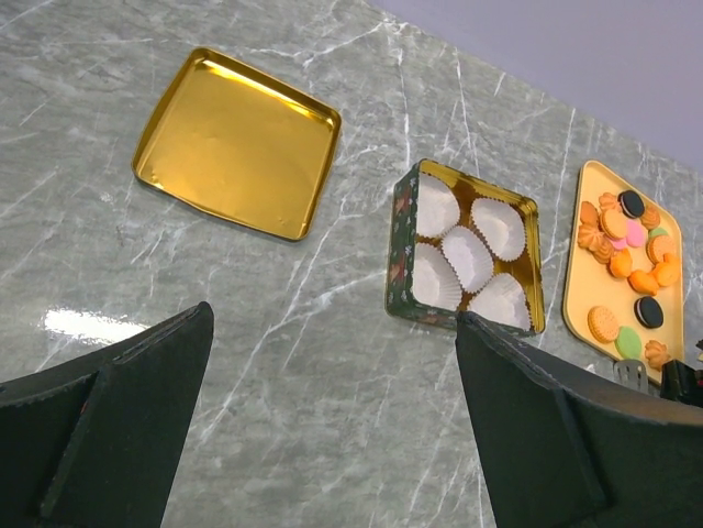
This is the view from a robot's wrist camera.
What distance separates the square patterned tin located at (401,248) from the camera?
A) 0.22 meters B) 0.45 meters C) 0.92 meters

B)

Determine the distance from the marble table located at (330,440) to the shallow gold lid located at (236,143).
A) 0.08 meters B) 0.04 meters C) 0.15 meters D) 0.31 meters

D)

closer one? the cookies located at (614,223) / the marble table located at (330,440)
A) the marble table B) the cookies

A)

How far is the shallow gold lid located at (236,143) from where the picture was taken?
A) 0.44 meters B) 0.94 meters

A)

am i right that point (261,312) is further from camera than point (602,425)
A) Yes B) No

A)

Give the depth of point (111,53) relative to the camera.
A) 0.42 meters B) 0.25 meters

A)

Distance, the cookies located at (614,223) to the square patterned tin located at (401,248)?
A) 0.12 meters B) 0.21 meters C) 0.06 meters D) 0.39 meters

D)

